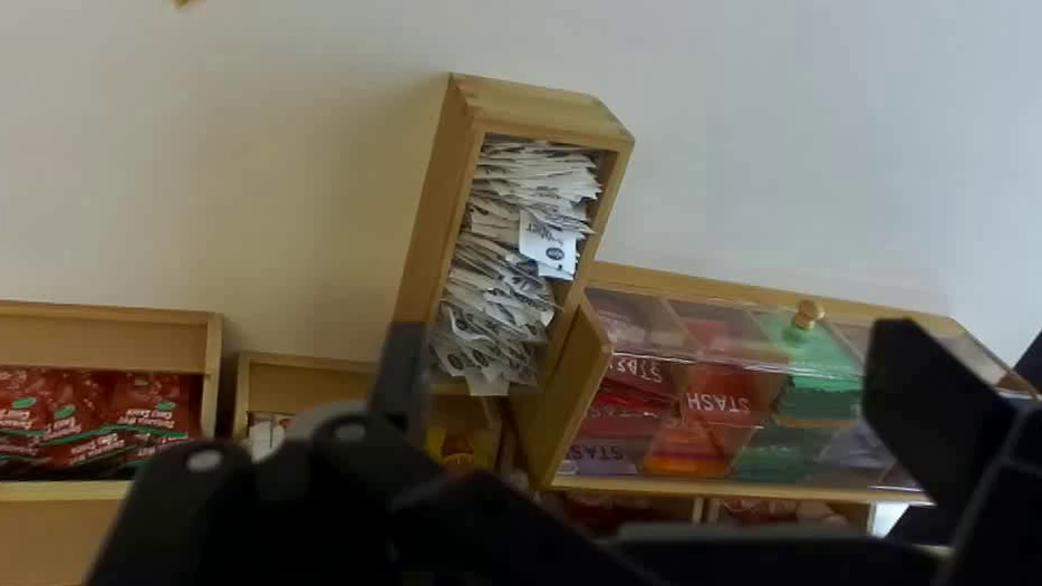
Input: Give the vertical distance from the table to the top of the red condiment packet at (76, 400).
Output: 8.2 cm
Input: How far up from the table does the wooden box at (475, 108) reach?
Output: 5.8 cm
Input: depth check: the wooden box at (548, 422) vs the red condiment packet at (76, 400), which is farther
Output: The wooden box
